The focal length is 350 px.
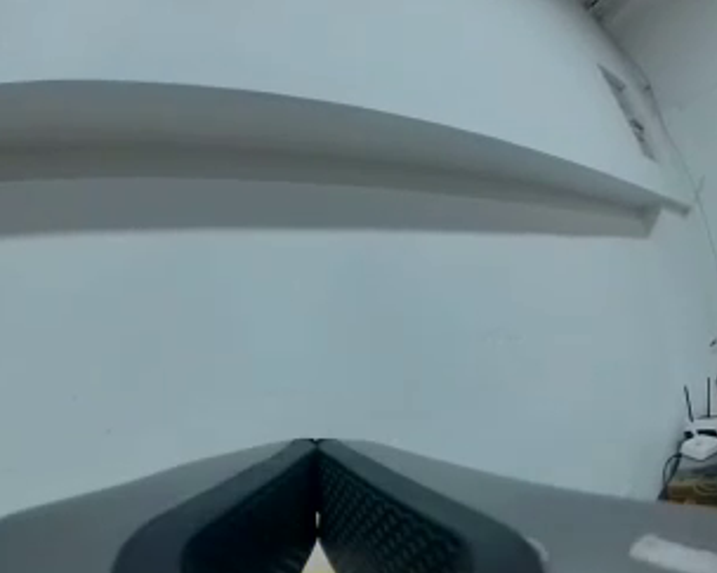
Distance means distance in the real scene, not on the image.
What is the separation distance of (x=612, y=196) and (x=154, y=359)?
168.3cm

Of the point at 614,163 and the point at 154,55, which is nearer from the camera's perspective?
the point at 154,55

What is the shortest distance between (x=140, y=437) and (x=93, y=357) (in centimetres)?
13.7

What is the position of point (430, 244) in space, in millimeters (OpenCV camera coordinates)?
(163, -95, 796)

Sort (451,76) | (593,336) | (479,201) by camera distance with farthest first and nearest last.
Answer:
(593,336) > (479,201) > (451,76)

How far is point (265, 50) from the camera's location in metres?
0.513

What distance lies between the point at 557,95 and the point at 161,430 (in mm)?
1433

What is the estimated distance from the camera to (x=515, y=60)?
3.188ft

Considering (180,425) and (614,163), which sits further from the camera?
(614,163)

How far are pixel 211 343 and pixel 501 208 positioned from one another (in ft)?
2.726

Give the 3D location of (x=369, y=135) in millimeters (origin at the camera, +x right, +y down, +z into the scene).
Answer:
(24, -295, 663)

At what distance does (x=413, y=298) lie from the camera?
73.5 centimetres

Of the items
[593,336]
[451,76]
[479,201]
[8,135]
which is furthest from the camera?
[593,336]

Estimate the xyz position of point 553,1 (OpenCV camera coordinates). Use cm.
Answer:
(115.5, -161.9, 159.3)

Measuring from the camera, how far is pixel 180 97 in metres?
0.449

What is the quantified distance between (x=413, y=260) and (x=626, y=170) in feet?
3.663

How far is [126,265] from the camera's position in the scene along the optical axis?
0.486 meters

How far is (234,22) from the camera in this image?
1.638 ft

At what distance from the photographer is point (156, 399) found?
18.30 inches

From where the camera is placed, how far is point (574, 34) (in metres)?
1.530

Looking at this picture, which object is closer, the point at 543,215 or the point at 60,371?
the point at 60,371

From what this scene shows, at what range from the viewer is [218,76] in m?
0.456

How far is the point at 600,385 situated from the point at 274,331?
1.068m
